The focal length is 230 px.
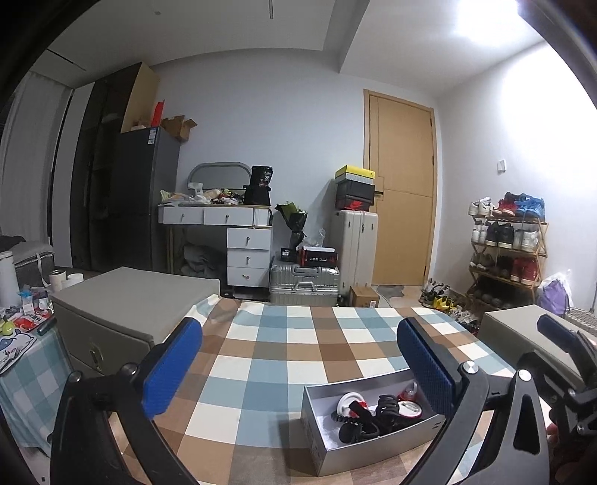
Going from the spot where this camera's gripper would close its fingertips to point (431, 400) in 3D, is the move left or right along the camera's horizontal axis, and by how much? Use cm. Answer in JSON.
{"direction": "right", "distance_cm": 5.1}

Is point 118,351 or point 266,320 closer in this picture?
point 118,351

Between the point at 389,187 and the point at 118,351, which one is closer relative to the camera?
the point at 118,351

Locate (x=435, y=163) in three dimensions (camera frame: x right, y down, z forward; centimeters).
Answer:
(156.3, -104.7, 213.6)

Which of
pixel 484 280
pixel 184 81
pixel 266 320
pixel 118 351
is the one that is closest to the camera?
pixel 118 351

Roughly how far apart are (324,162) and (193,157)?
1.307 m

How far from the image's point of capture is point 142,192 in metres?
1.539

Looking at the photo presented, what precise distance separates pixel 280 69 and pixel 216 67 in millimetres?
727

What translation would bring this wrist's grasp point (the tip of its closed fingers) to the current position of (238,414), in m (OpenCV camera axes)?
(-0.079, 0.175, 0.112)

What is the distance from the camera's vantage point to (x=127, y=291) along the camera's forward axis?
47.1cm

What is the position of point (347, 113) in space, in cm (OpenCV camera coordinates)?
(49.8, -145.6, 200.3)

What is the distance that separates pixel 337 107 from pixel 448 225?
1.715 metres

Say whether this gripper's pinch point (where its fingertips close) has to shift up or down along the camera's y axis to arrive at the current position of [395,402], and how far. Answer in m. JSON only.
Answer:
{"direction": "down", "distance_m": 0.147}

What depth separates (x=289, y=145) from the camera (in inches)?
80.03

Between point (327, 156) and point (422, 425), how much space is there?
7.314 ft

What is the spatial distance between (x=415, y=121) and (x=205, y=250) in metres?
2.620

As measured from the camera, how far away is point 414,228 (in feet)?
7.468

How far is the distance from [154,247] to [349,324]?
1794 millimetres

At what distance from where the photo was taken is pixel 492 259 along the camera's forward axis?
1263mm

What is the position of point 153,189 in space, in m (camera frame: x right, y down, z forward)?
(-1.212, -0.547, 1.583)

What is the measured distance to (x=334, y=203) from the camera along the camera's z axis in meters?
2.167

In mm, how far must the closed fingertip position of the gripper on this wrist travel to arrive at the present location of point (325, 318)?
461

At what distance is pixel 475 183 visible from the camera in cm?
161.3

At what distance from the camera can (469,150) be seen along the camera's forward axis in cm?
163.7

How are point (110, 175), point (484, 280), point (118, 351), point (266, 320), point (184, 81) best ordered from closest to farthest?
point (118, 351) < point (266, 320) < point (484, 280) < point (110, 175) < point (184, 81)

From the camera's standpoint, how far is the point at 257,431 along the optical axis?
0.218 m

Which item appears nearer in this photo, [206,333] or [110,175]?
[206,333]
